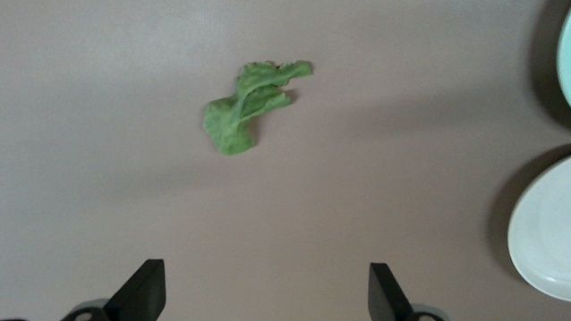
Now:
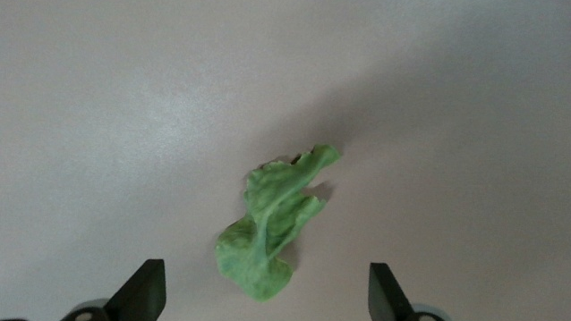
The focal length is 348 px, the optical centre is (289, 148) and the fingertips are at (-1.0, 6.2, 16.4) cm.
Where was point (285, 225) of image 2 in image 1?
[257, 105]
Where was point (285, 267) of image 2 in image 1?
[249, 136]
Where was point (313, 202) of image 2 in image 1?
[281, 96]
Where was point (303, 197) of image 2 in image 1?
[276, 92]
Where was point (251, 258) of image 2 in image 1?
[228, 118]
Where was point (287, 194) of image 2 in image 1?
[266, 82]
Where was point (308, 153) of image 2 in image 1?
[289, 64]
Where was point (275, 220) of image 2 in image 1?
[252, 100]
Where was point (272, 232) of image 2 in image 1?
[247, 107]
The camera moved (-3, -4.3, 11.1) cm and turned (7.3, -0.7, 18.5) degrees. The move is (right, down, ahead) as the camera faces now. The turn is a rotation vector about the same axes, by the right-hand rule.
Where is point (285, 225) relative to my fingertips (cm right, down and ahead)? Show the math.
Match in image 1: (257, 105)
Lens distortion: small
Corrected for the turn = (257, 105) rotated by (-7.3, 0.7, -18.5) degrees = (257, 160)
Parallax in y = 160 - 225 = -65 px
Pixels from centre = 160 - 148 = 12 px
Depth = (focal length × move down - pixels from centre × move ahead) / parallax = (348 × (-4.3) - 12 × 11.1) / (-65) = (-1496.4 - 133.2) / (-65) = -1629.6 / (-65) = 25.1 cm
Right of the camera = (x - centre x) × depth / focal length = (285 - 289) × 25.1 / 348 = -0.3 cm
Down from the camera = (y - centre y) × depth / focal length = (225 - 148) × 25.1 / 348 = 5.6 cm
From the fingertips = (right, down, depth) - fingertips = (-0.3, 5.6, 25.1) - (-1.0, 6.2, 16.4) = (0.7, -0.6, 8.7) cm
Between the fingers? no
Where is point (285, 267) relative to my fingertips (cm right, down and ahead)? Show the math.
Match in image 1: (249, 136)
Lens distortion: small
Corrected for the turn = (249, 136) rotated by (-7.3, 0.7, -18.5) degrees = (258, 192)
Parallax in y = 192 - 267 = -75 px
Pixels from centre = 192 - 148 = 44 px
Depth = (focal length × move down - pixels from centre × move ahead) / parallax = (348 × (-4.3) - 44 × 11.1) / (-75) = (-1496.4 - 488.4) / (-75) = -1984.8 / (-75) = 26.5 cm
Right of the camera = (x - centre x) × depth / focal length = (285 - 289) × 26.5 / 348 = -0.3 cm
Down from the camera = (y - centre y) × depth / focal length = (267 - 148) × 26.5 / 348 = 9.1 cm
From the fingertips = (right, down, depth) - fingertips = (-0.3, 9.1, 26.5) - (-1.0, 6.2, 16.4) = (0.7, 2.9, 10.1) cm
Between the fingers? no
